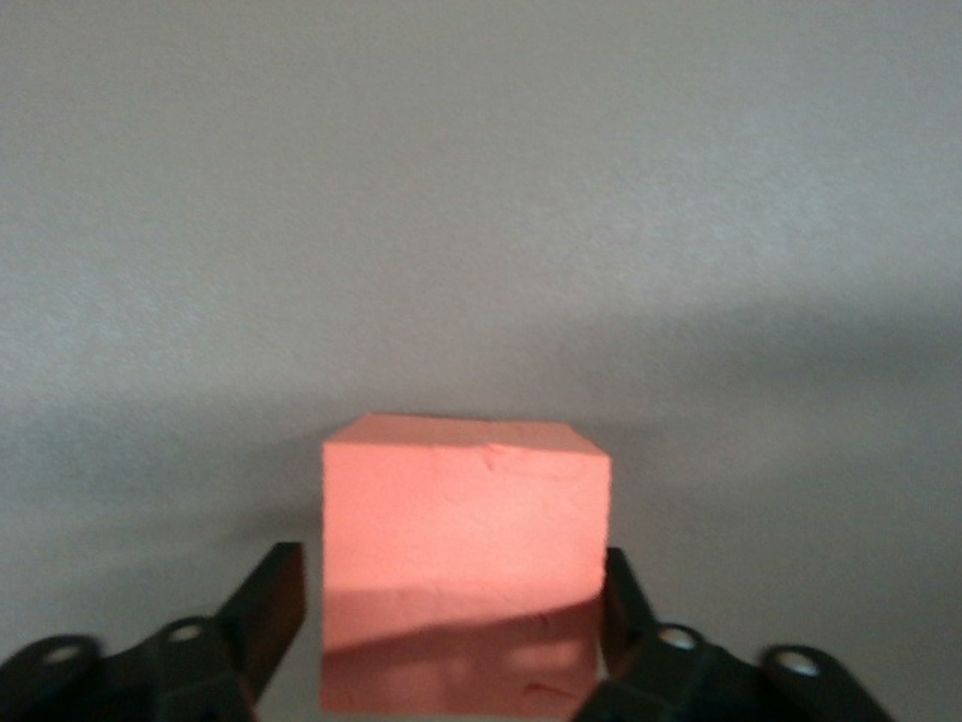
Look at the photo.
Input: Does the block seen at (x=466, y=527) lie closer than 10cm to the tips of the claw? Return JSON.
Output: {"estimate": true}
